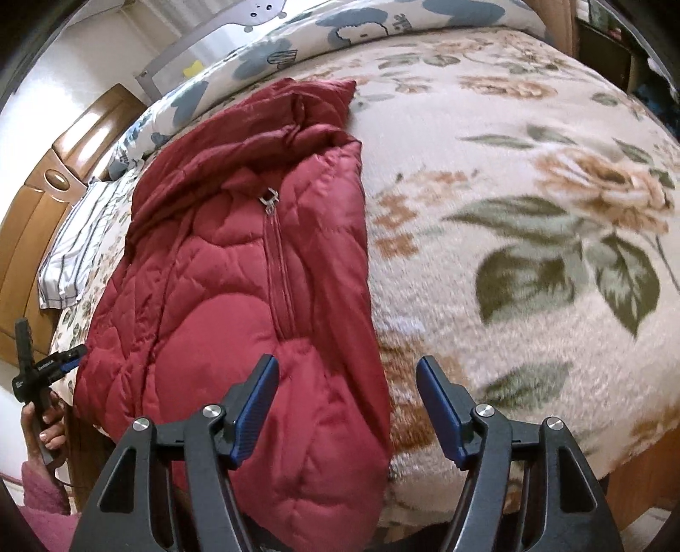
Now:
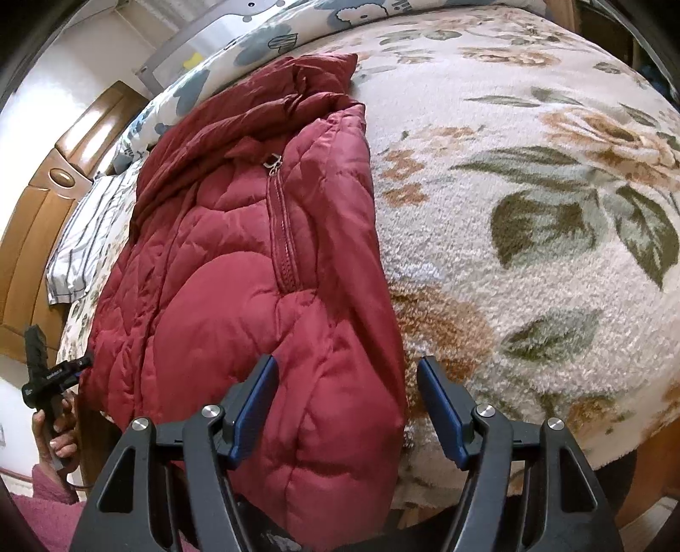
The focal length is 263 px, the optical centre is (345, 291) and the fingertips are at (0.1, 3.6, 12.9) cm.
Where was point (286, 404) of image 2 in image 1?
[287, 443]
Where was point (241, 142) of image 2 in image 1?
[238, 173]
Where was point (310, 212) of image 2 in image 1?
[307, 263]
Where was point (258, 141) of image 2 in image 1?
[255, 173]
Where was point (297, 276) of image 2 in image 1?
[294, 325]
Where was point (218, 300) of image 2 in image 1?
[219, 342]
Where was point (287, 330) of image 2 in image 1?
[286, 375]
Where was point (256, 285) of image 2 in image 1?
[255, 331]
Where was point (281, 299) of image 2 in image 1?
[279, 347]
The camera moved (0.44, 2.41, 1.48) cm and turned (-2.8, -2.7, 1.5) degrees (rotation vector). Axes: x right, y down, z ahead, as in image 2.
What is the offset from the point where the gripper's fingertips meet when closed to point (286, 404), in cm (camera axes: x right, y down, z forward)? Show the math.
Same point in image 1: (287, 443)
Lens distortion: too large to triangulate
Estimated depth ≈ 10.9 cm
Right of the camera ≈ -2.7 cm
Down from the camera ≈ 5.1 cm
Offset = (right, down, depth) - fingertips = (-2.7, 5.1, 10.9) - (0.1, 3.6, 12.9) = (-2.8, 1.5, -2.0) cm
Would the fingertips close on that exact spot? maybe
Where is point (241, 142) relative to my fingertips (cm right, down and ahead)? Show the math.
Same point in image 1: (238, 173)
Lens distortion: too large to triangulate
Estimated depth ≈ 24.6 cm
Right of the camera ≈ -11.8 cm
Down from the camera ≈ -17.0 cm
Offset = (right, down, depth) - fingertips = (-11.8, -17.0, 24.6) - (0.1, 3.6, 12.9) = (-11.9, -20.6, 11.7) cm
Would the fingertips close on that exact spot? no
